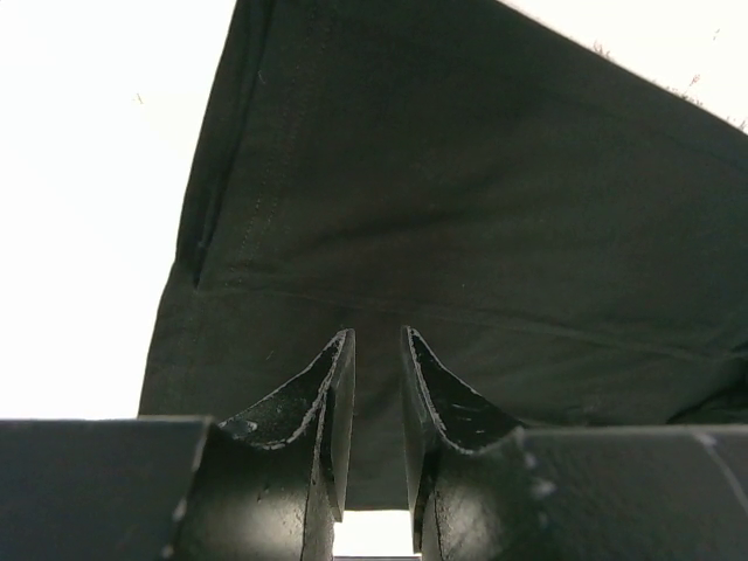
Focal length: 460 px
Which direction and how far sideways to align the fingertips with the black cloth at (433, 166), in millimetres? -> right by 26
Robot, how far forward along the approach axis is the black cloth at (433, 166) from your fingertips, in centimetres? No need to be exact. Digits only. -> 9
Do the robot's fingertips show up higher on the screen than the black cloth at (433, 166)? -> no
